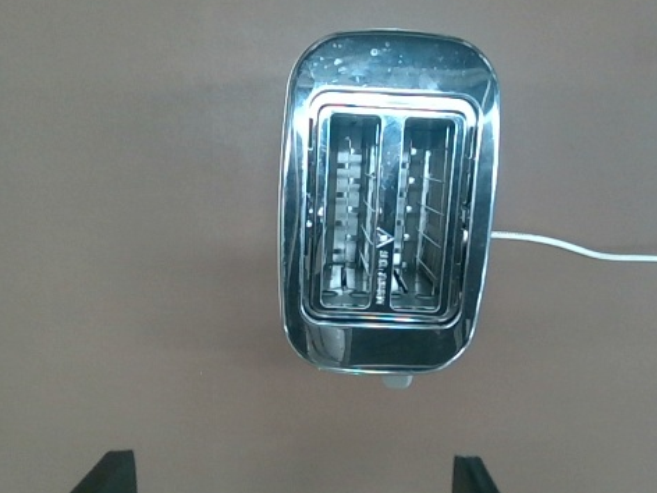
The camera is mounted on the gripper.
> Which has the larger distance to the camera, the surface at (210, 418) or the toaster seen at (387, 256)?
the surface at (210, 418)
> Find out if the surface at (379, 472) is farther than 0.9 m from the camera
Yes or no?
no
